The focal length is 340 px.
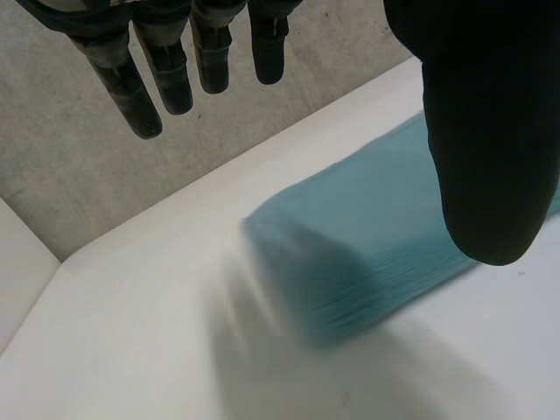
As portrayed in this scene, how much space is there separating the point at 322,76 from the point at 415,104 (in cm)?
28.8

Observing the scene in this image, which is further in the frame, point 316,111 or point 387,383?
point 316,111

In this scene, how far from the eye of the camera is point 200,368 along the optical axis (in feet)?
0.684

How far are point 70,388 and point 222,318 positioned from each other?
135 mm

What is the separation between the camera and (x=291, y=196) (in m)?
0.373

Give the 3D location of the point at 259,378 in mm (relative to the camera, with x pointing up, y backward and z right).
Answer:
(-88, -182, -11)

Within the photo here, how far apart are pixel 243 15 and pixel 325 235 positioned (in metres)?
0.513

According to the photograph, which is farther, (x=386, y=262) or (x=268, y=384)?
(x=386, y=262)

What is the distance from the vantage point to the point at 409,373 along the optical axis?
14.8 cm

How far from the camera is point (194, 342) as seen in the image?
9.21 inches

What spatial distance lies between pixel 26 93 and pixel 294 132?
444 millimetres

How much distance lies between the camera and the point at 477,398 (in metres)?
0.127

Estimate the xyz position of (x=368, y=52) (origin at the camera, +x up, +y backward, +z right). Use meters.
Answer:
(0.330, -0.700, 0.180)

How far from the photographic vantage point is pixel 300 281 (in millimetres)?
237

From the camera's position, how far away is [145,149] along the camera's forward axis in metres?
0.625

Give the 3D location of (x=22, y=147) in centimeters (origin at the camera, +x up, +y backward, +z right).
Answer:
(10.9, -56.6, -43.0)

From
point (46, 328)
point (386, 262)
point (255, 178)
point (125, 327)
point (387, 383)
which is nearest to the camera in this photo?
point (387, 383)

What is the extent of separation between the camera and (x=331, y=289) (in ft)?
0.707

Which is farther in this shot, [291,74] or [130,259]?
[291,74]

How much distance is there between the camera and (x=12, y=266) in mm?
493

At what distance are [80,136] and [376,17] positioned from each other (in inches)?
23.79

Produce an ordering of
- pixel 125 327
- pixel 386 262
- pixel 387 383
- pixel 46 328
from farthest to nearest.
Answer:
pixel 46 328 → pixel 125 327 → pixel 386 262 → pixel 387 383

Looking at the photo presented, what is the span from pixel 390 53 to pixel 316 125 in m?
0.274
